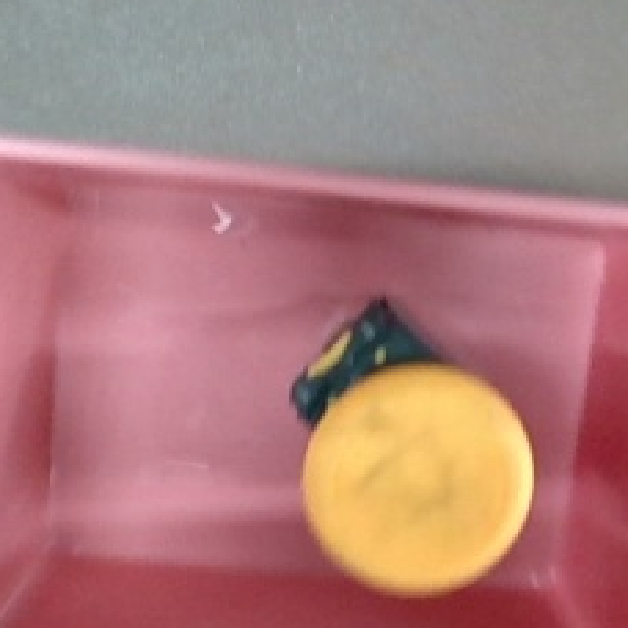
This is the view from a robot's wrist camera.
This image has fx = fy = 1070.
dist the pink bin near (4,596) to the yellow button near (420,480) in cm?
10.7
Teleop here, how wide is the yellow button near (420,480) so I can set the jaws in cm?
3.7
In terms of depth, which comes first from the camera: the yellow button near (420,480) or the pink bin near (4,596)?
yellow button
